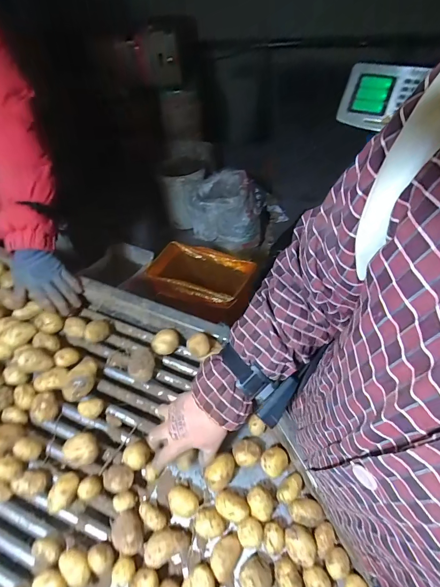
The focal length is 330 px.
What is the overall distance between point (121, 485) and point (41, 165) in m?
0.600

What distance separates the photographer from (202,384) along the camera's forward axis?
0.422 metres

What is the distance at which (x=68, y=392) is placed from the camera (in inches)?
21.89

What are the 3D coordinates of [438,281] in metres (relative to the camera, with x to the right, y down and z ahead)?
(0.118, -0.006, 0.176)

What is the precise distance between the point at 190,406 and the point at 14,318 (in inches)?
16.87

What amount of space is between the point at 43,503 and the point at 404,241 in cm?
59.0

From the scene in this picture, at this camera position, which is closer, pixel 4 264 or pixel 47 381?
pixel 47 381

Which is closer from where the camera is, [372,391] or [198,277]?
[372,391]

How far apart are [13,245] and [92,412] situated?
1.182 ft

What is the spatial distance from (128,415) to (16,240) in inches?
15.69

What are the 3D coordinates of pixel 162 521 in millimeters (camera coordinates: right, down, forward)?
(-81, 321, 458)

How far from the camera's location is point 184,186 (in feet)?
5.876

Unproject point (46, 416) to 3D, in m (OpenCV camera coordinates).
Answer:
(-0.288, 0.205, 0.543)

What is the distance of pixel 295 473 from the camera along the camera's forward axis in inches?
19.70

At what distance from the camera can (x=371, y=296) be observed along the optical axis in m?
0.224

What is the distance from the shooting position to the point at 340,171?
7.540 feet

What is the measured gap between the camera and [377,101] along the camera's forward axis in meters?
0.878

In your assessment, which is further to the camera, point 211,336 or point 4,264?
point 4,264

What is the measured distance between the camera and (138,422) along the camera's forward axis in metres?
0.564

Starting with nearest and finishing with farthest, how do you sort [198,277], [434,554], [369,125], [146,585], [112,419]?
[434,554] → [146,585] → [112,419] → [369,125] → [198,277]

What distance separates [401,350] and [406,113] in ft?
0.505

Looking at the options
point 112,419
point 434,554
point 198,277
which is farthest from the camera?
point 198,277

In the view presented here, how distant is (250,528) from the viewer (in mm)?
442
